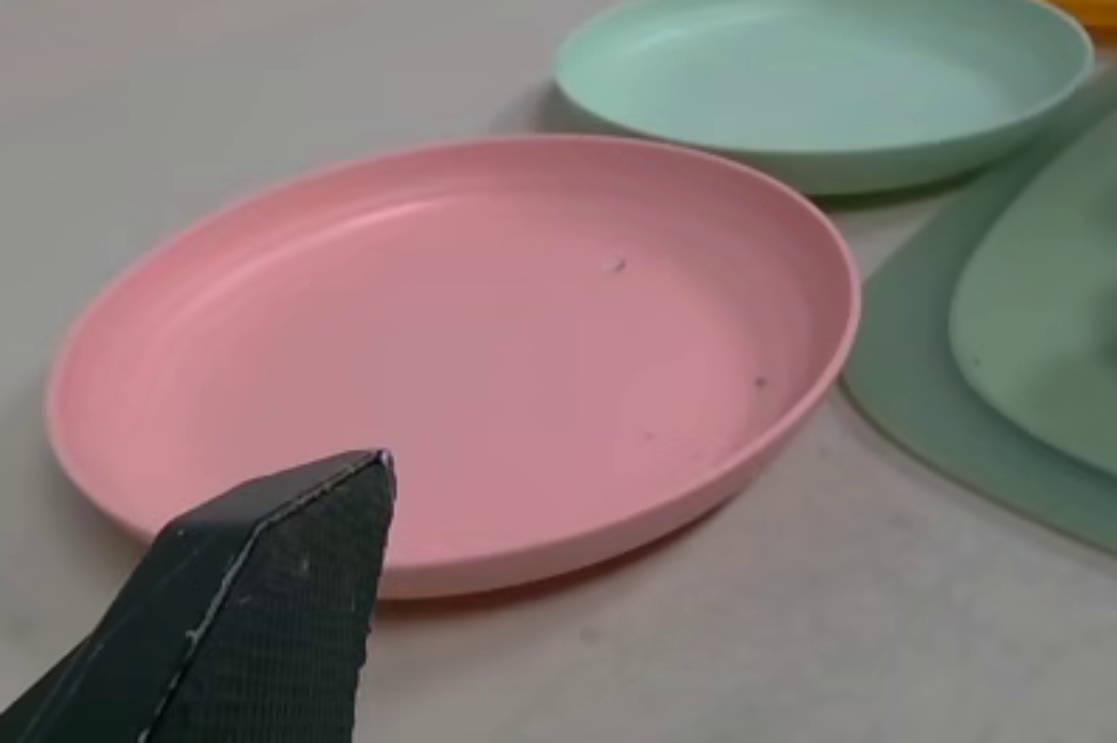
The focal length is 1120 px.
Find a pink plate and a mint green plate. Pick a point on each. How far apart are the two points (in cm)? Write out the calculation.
Pink plate: at (586, 330), depth ≈ 28.8 cm
Mint green plate: at (834, 77), depth ≈ 41.4 cm
Offset across the image ≈ 13.1 cm
Depth offset = 41.4 - 28.8 = 12.6 cm
Straight-line distance = sqrt(offset across the image^2 + depth offset^2) = sqrt(13.1^2 + 12.6^2) = 18.2 cm
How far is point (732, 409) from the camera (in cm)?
25.5
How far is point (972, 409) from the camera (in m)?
0.25
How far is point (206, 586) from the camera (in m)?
0.07
